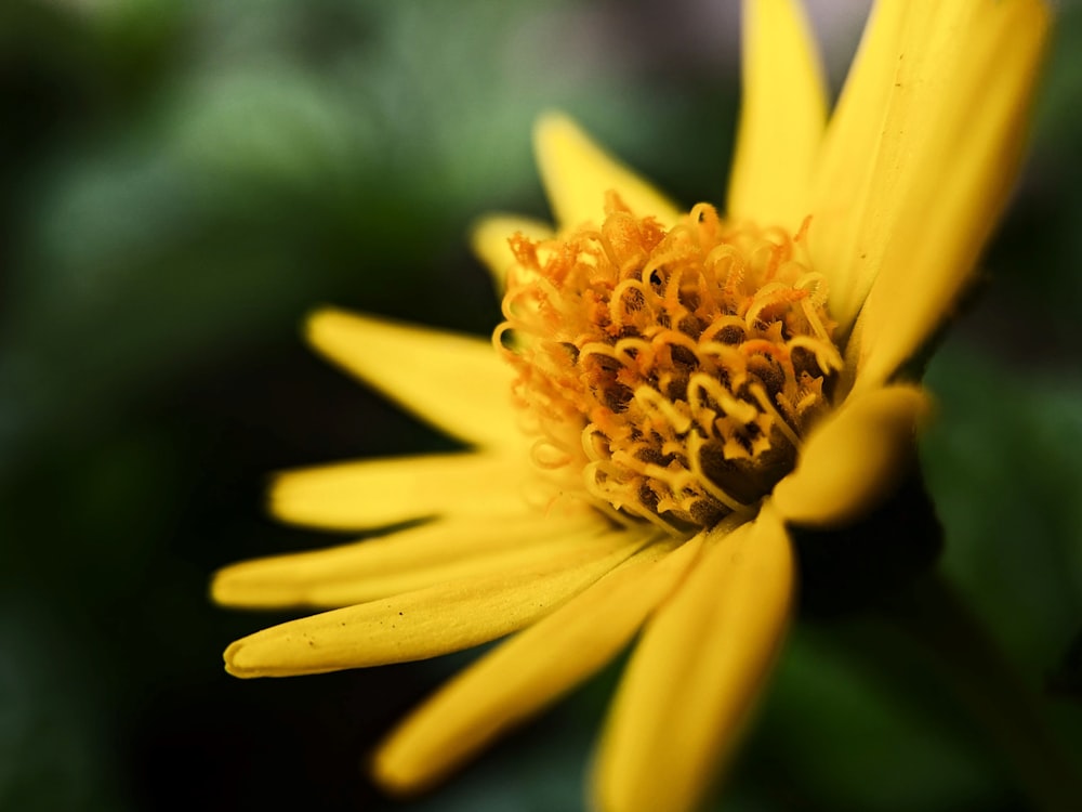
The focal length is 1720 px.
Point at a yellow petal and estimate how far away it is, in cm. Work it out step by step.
Location: (430, 615)
Endpoints: (228, 670), (641, 544)
Size in pixels = √((641 − 228)² + (670 − 544)²) = 432 px
Physical size ≈ 1.5 cm
Depth = focal length × physical size / size in pixels = 1720 × 1.5 / 432 = 6.0 cm
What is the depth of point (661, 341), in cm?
6.6
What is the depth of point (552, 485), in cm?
7.1
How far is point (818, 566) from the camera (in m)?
0.062
